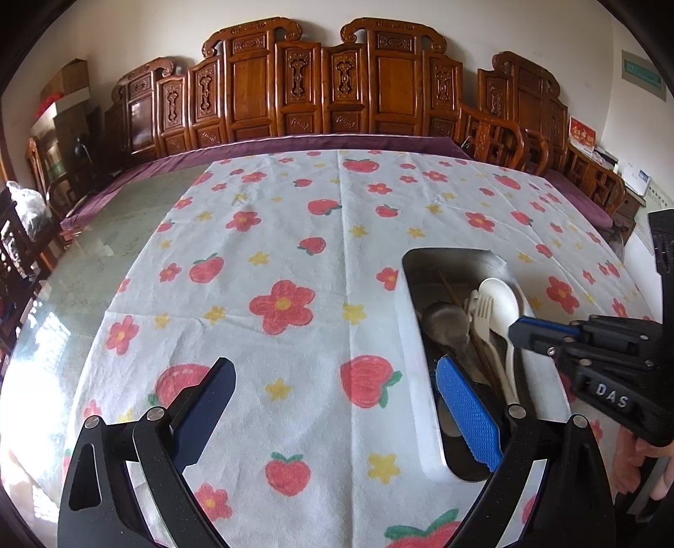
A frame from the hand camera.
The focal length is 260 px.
Prompt: From where the camera sits, does pixel (x=285, y=85) lie nearer than pixel (x=358, y=310)? (yes/no)
Response: No.

Prompt: Compute the norm of the vector from pixel (x=139, y=405) to pixel (x=358, y=310). Answer in a sentence.
Response: Measured in 3D, the distance from pixel (x=139, y=405) to pixel (x=358, y=310) is 24.9 cm.

Prompt: What depth would a depth sensor at the camera report for pixel (x=351, y=181)? Answer in a sentence.
Response: Measured from the camera, pixel (x=351, y=181) is 45.3 cm away.

Prompt: Depth estimate for pixel (x=508, y=109), please. Answer in a sentence.
Response: The estimated depth of pixel (x=508, y=109) from the camera is 91.9 cm.

Prompt: Seen from the camera, which is farther off, pixel (x=139, y=405) or pixel (x=339, y=167)? Answer in a sentence.
Response: Of pixel (x=139, y=405) and pixel (x=339, y=167), the one farther from the camera is pixel (x=339, y=167).

Prompt: Pixel (x=351, y=181) to pixel (x=285, y=85), how far? Answer in a sentence.
Response: The Euclidean distance from pixel (x=351, y=181) to pixel (x=285, y=85) measures 93.9 cm.

